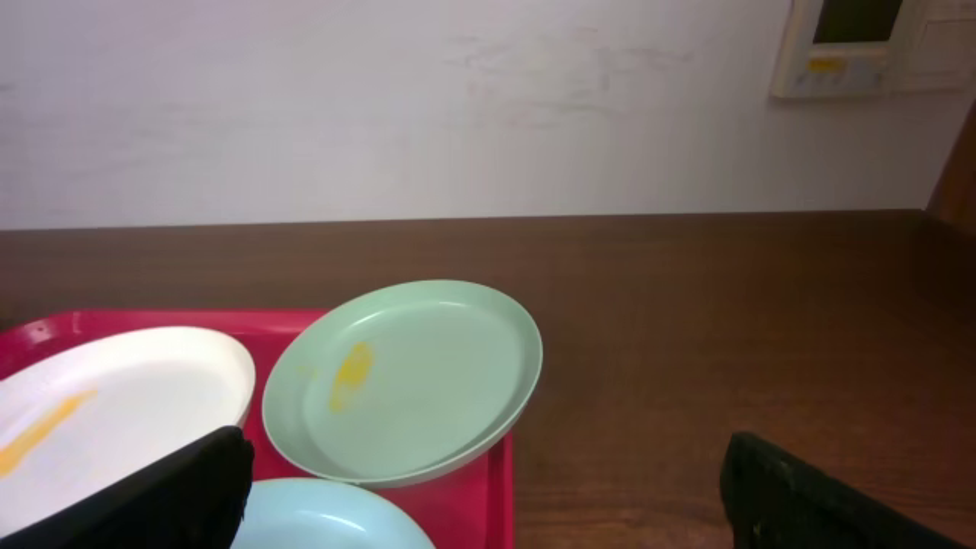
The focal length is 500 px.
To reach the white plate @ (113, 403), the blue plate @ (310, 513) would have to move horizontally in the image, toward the left.
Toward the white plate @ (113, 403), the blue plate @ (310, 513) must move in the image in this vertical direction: up.
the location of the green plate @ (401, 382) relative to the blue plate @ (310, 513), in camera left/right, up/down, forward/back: 33 millimetres right, 49 millimetres up and 90 millimetres forward
